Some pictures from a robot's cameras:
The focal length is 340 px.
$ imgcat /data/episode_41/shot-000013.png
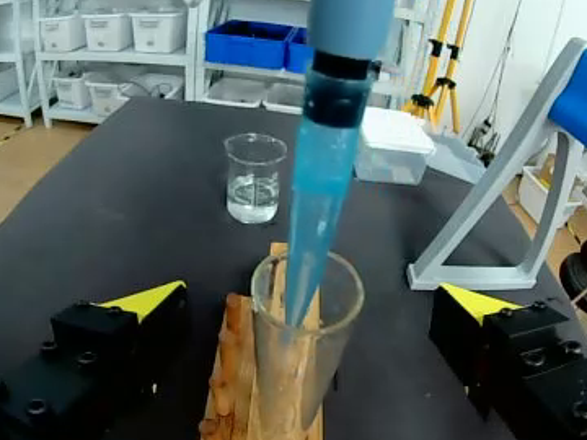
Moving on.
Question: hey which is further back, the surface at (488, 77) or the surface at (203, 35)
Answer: The surface at (488, 77) is further away.

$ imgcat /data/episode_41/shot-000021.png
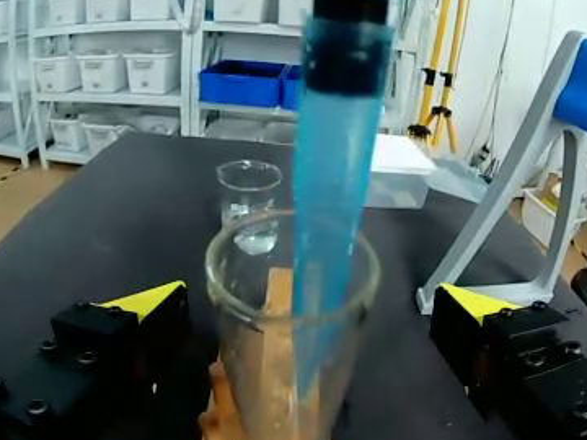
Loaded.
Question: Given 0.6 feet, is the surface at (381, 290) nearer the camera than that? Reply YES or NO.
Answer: NO

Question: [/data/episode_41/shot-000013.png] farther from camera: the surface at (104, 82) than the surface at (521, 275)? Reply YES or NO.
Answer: YES

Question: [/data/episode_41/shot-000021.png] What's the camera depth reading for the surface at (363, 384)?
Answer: It's roughly 0.8 feet from the lens.

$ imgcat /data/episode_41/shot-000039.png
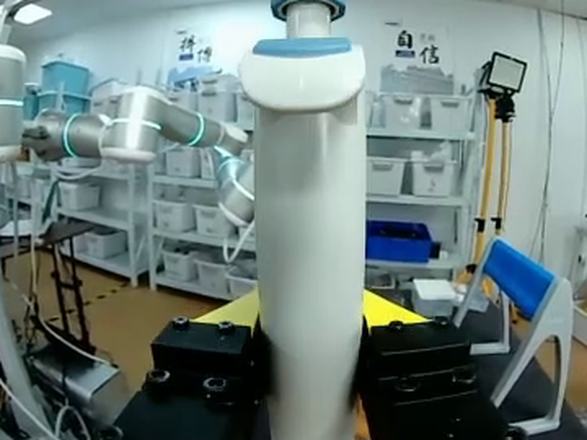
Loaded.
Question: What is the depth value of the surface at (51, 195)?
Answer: It's 4.7 feet away.

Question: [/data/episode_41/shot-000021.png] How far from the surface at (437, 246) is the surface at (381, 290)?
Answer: They're about 0.4 feet apart.

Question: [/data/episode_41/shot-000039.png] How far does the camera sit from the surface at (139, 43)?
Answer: The surface at (139, 43) sits about 9.7 feet away.

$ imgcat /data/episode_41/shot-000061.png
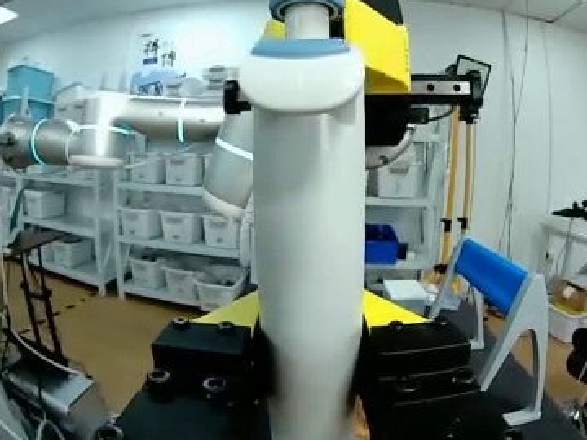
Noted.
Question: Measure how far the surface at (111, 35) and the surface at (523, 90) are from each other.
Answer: Close to 13.2 feet.

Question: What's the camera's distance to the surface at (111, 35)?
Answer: 9.1 feet or so.

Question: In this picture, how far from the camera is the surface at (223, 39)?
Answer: Maybe 8.7 feet.

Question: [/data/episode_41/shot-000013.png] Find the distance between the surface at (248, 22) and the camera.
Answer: 6.2 feet or so.

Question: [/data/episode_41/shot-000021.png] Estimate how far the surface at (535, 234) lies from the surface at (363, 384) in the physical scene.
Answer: Straight line: 7.0 feet.

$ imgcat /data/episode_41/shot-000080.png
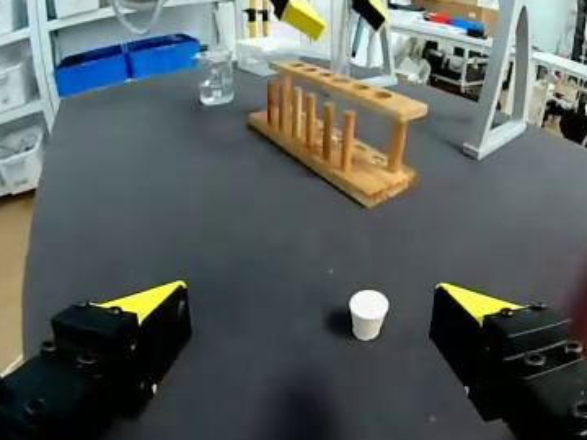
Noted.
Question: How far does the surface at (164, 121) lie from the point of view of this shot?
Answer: The camera is 1.6 feet from the surface at (164, 121).

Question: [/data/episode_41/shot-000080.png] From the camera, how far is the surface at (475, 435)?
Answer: About 0.4 feet.

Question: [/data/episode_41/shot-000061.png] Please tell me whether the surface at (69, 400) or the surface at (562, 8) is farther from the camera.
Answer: The surface at (562, 8), by depth.

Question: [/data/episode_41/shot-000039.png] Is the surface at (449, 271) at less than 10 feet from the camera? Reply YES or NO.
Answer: YES

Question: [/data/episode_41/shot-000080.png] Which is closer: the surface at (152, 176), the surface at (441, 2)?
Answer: Looks like the surface at (152, 176).

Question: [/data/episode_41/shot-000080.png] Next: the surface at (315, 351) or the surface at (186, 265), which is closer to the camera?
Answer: I'd say the surface at (315, 351).

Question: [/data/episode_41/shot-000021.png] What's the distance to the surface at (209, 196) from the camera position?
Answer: 1.5 feet, roughly.

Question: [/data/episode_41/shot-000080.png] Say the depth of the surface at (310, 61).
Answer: Its depth is about 2.5 feet.

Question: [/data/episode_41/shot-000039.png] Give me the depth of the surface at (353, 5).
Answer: 8.0 feet.

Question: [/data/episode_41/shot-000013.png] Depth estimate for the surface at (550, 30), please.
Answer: The camera is 5.7 feet from the surface at (550, 30).

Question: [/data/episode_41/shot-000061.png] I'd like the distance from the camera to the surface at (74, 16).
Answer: Roughly 8.7 feet from the viewpoint.

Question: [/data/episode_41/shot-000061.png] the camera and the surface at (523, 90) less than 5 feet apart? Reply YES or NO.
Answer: NO

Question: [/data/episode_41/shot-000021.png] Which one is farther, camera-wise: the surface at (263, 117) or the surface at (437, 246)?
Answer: The surface at (263, 117) is further away.

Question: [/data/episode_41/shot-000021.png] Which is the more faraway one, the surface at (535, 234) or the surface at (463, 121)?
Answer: The more distant is the surface at (463, 121).

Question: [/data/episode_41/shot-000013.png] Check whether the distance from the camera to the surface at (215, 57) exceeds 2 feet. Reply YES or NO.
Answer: YES

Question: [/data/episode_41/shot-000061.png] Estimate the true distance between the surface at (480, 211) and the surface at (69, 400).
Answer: roughly 9.7 feet

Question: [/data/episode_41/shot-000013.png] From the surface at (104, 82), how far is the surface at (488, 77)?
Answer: The distance is about 8.6 feet.

